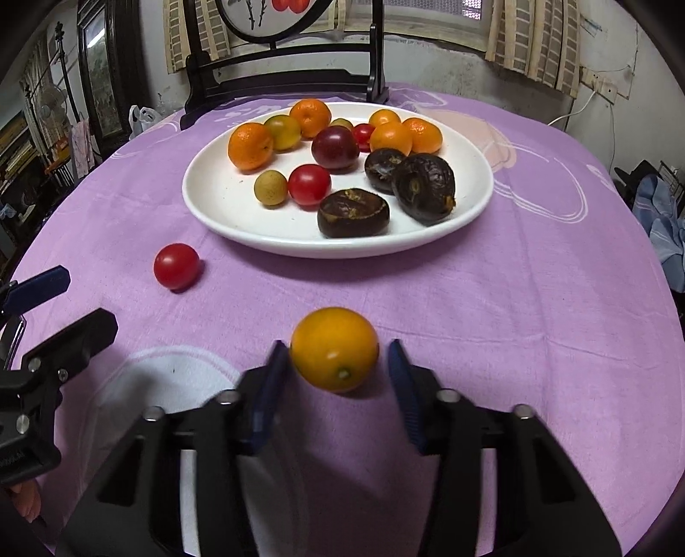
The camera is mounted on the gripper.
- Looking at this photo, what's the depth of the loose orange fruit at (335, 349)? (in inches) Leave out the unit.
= 3.7
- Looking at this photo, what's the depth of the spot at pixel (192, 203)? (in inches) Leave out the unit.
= 5.8
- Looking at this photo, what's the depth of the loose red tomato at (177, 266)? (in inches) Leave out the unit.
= 5.4
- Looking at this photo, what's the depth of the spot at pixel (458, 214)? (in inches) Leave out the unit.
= 5.6
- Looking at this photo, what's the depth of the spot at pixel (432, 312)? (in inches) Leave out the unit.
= 5.4
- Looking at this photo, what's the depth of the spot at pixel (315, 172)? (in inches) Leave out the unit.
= 6.5
